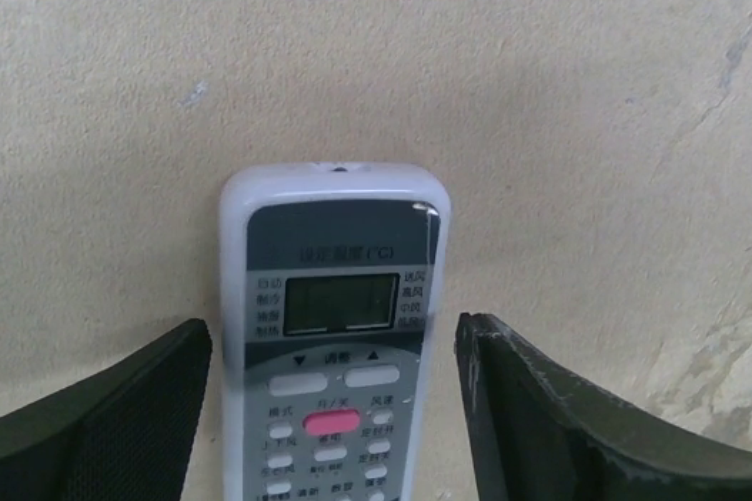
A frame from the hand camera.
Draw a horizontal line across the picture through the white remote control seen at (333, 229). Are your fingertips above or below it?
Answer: below
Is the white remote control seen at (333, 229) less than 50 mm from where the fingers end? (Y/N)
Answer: Y
